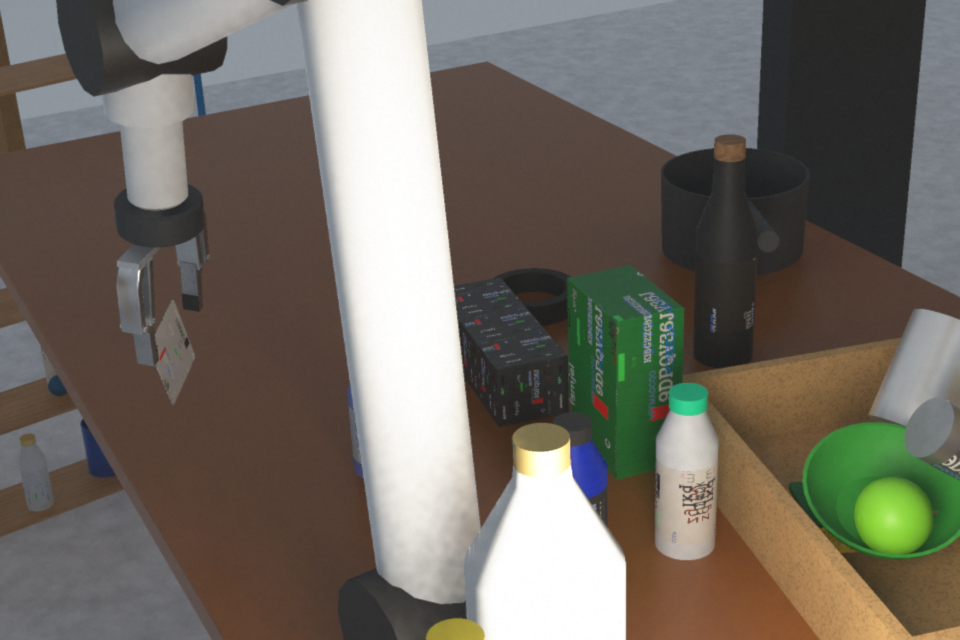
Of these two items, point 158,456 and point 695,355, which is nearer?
point 158,456

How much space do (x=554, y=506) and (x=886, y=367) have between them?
683 millimetres

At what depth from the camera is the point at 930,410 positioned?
3.677 feet

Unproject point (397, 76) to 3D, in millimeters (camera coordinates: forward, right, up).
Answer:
(813, -45, 134)

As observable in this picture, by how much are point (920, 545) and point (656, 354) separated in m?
0.275

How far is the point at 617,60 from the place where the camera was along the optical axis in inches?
223.67

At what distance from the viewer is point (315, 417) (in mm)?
1430

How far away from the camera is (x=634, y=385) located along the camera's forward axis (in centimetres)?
127.2

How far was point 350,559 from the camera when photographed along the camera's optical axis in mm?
1216

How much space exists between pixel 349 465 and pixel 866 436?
459mm

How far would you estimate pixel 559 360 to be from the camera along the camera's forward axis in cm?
138.9

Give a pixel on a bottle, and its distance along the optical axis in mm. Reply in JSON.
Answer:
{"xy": [726, 263], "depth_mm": 1434}

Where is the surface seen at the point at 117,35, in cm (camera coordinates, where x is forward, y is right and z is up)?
(106.7, -26.1, 20.5)

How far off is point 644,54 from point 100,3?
4831 mm

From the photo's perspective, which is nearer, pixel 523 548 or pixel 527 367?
pixel 523 548

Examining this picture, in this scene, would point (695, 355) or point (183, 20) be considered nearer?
point (183, 20)

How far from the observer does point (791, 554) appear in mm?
1127

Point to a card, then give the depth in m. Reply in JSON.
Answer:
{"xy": [173, 352], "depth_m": 1.279}

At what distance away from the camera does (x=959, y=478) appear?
1123 millimetres
